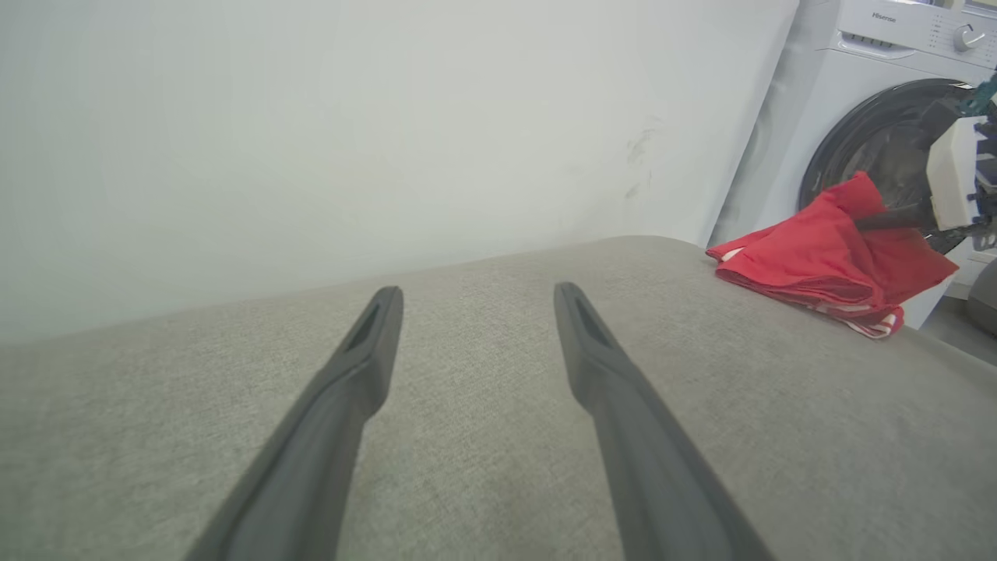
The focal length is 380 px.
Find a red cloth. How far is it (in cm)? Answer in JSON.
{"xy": [846, 271], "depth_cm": 34.3}
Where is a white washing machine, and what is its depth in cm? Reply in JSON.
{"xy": [884, 57], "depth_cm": 85.6}
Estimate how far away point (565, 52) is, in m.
0.56
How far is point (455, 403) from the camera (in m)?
0.18
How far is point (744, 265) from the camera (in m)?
0.39
